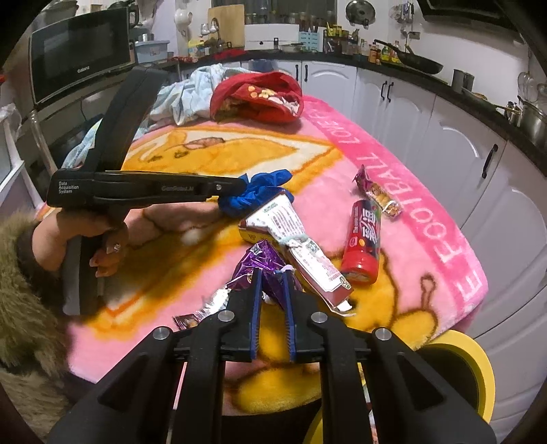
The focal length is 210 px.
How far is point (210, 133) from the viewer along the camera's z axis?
404 mm

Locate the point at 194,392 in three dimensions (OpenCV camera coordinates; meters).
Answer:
(-0.022, 0.048, 0.042)

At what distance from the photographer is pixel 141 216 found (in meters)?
0.234

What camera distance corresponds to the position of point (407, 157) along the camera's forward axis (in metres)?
0.856

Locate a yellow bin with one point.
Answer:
(475, 369)

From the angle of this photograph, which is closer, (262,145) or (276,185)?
(276,185)

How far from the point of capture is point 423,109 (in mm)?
643

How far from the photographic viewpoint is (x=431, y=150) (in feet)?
2.172

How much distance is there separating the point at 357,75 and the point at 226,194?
5.143 feet

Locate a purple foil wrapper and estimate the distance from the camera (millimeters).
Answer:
(259, 259), 150 millimeters

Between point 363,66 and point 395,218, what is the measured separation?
4.702 ft

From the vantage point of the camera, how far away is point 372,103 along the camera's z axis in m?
1.072

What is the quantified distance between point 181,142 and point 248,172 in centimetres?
19.9

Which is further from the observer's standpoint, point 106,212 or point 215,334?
point 106,212

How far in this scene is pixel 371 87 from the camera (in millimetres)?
1035

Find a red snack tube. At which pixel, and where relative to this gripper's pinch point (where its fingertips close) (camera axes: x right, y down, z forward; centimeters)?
(364, 246), offset (7.8, -1.8, 3.8)

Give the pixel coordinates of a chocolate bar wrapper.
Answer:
(201,312)

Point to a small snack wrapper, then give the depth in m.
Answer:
(376, 194), 0.242 m

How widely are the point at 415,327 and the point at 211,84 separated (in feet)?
2.035

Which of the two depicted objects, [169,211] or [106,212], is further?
[169,211]

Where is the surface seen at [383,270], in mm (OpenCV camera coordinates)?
(108, 45, 178)

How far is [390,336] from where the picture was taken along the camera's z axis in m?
0.063
